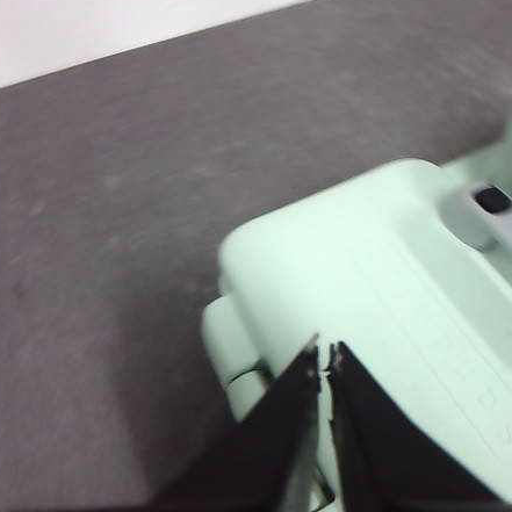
[request] how far to the large flat mint-green rectangular cover near (409, 338) from the fingertips
I need it in centimetres. Round it. Spell it out.
[reply] Sixteen centimetres.
